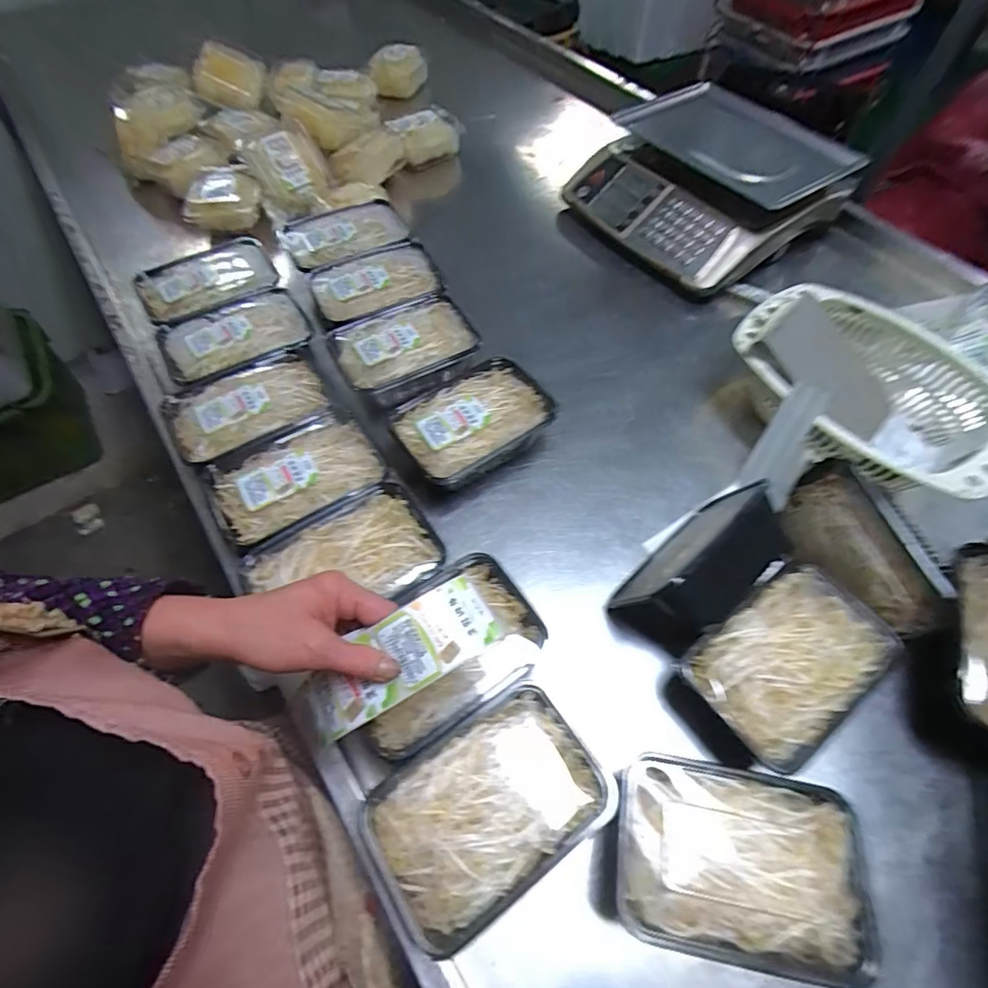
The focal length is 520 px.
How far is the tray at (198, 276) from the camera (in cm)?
72.5
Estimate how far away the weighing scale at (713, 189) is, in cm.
88.2
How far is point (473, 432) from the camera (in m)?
0.60
